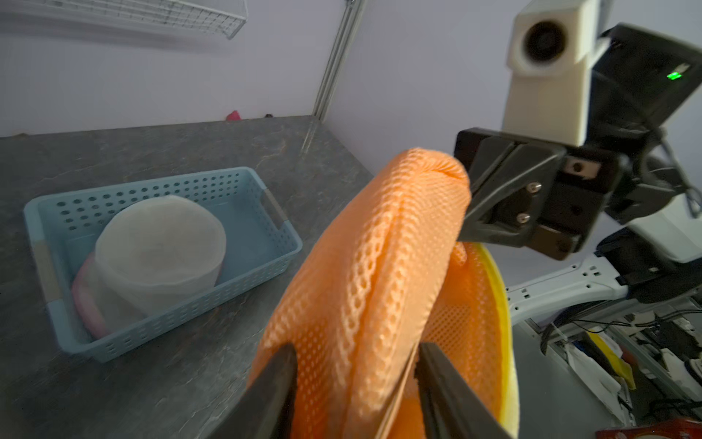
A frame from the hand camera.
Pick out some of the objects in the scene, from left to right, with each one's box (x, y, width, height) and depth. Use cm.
blue plastic basket: [24, 167, 278, 195], 35.4 cm
white plastic container: [95, 195, 131, 120], 38.3 cm

